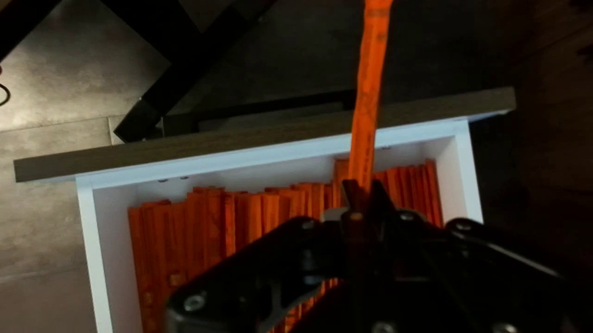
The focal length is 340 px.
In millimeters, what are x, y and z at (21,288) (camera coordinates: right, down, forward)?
(-895, 392, 1102)

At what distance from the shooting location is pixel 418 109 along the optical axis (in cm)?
26.9

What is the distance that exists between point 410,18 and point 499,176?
621mm

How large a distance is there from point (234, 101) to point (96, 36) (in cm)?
48.4

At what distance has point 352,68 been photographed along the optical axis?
120.3 centimetres

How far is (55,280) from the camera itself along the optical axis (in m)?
1.104

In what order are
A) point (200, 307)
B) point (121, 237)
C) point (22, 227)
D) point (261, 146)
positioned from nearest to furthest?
point (200, 307) < point (261, 146) < point (121, 237) < point (22, 227)

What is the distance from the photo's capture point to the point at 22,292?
43.41 inches

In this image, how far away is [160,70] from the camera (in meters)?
1.124

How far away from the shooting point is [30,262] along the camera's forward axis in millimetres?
1101

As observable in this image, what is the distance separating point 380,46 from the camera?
14.3 centimetres

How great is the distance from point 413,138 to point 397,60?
1.004 meters

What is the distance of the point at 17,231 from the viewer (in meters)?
1.098

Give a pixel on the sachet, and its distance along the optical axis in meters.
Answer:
(368, 92), 0.147 meters

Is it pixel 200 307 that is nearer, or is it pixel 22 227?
pixel 200 307

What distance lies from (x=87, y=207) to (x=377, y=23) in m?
0.270

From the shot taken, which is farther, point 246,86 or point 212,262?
point 246,86

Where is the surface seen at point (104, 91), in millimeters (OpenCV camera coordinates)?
(-626, -247, 1104)
